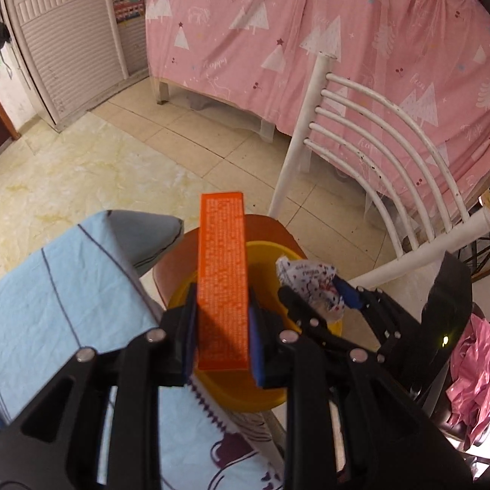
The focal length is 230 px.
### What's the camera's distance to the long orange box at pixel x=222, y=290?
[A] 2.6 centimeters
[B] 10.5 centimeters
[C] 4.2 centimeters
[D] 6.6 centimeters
[B]

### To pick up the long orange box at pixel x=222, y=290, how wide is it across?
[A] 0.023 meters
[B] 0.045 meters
[A]

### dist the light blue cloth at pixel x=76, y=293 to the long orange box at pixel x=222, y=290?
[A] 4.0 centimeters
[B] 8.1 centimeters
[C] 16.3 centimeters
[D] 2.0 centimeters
[C]

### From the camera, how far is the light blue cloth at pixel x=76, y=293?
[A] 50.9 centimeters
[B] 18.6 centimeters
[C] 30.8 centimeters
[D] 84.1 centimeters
[B]

